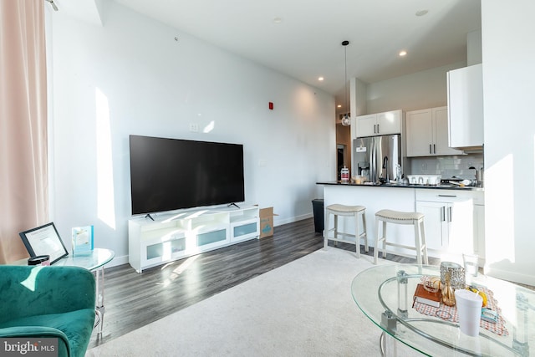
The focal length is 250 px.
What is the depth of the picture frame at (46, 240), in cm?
165.5
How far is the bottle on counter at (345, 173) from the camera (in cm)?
404.7
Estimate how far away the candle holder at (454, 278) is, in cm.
134.2
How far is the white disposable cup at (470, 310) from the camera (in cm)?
107.7
